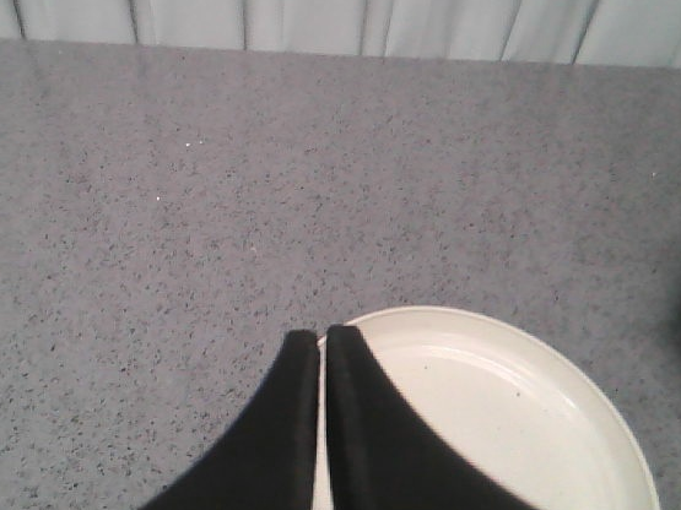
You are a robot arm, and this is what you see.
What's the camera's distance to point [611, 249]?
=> 0.472 m
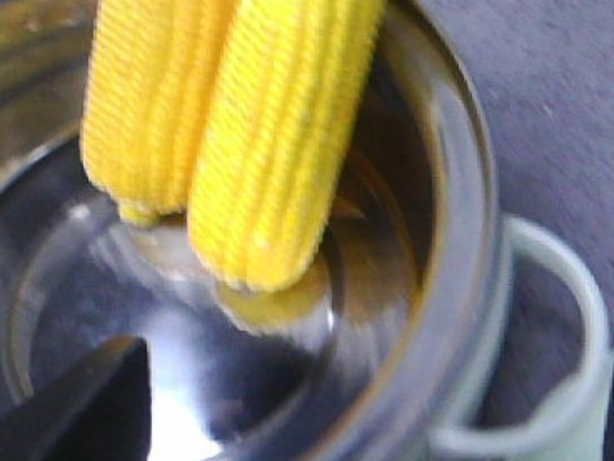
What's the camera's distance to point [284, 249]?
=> 0.290 m
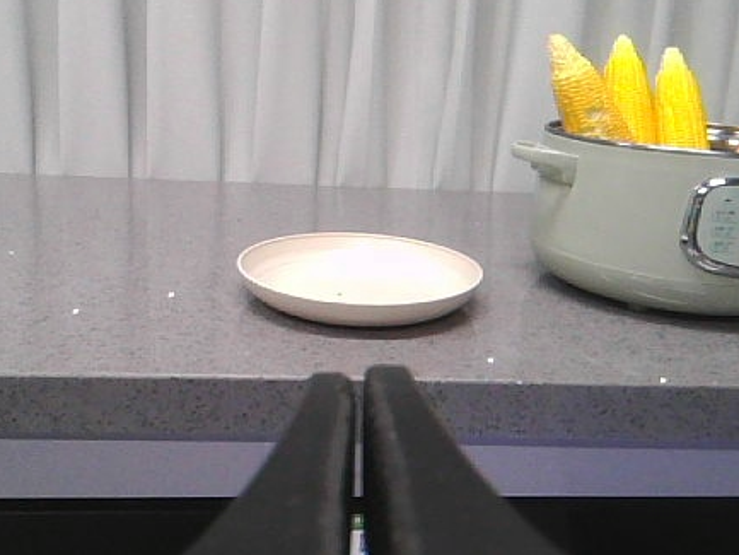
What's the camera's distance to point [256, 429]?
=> 0.535 m
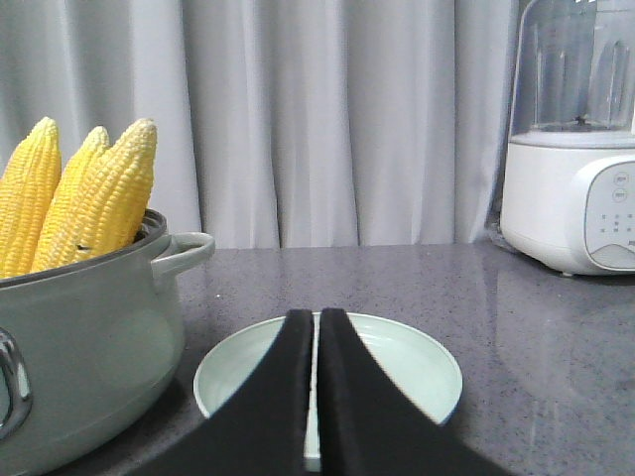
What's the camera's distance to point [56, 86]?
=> 0.737 m
